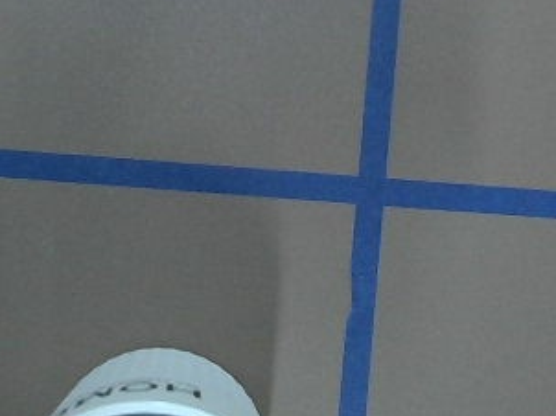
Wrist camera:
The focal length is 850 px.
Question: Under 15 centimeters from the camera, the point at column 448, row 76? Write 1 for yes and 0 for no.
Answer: 0

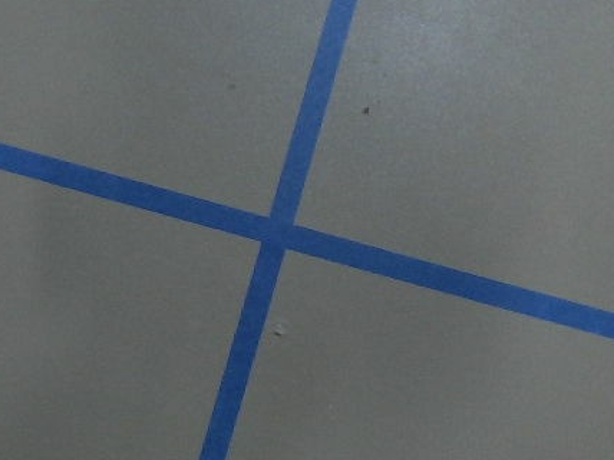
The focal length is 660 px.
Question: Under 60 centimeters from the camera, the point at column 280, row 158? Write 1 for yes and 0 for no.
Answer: 1

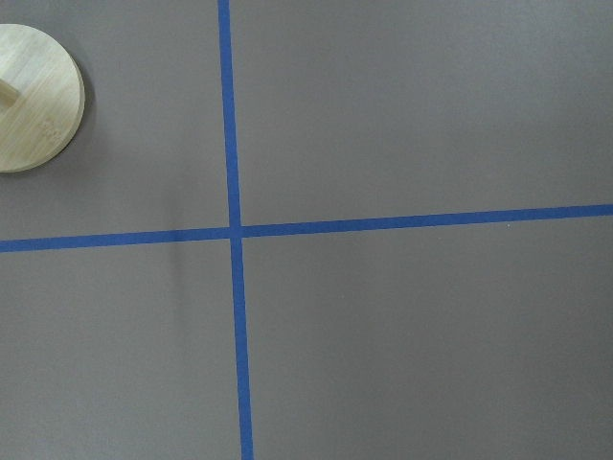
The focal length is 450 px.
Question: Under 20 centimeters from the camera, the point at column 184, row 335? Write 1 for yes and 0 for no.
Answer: 0

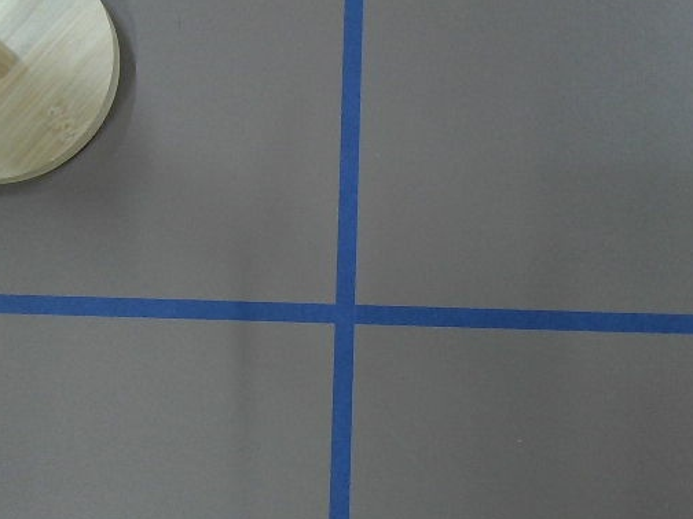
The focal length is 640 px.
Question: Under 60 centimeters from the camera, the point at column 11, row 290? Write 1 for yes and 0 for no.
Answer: 1

